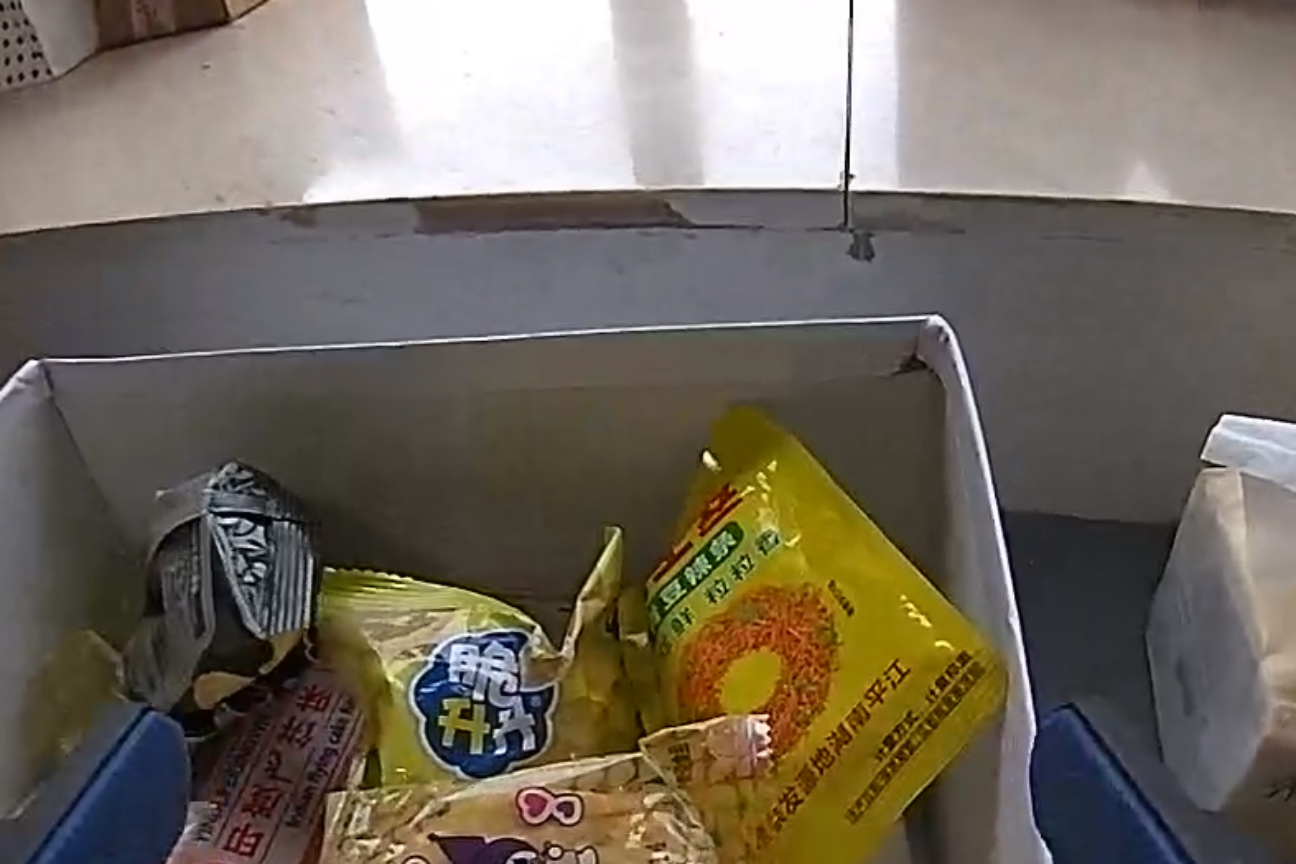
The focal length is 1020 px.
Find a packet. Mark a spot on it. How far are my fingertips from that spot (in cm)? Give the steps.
Where the fingertips would meet: pixel (607, 699), depth ≈ 12.9 cm
Packet: pixel (468, 695), depth ≈ 22.5 cm
Forward = object depth - fingertip depth = 22.5 - 12.9 = 9.6 cm
Right of the fingertips ≈ -3.1 cm
Down from the fingertips ≈ 2.6 cm
Distance = √(forward² + right² + down²) = √(9.6² + (-3.1)² + 2.6²) = 10.4 cm
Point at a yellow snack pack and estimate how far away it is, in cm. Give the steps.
Location: (825, 680)
Edges: (663, 769), (896, 550)
Size in pixels = √((896 - 663)² + (769 - 550)²) = 320 px
Real size ≈ 6.7 cm
Distance from the camera = focal length · real size / size in pixels = 1020 · 6.7 / 320 = 21.4 cm
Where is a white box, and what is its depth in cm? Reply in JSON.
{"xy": [486, 464], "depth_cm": 29.5}
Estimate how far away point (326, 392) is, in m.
0.29
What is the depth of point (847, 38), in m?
0.42
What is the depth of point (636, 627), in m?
0.25
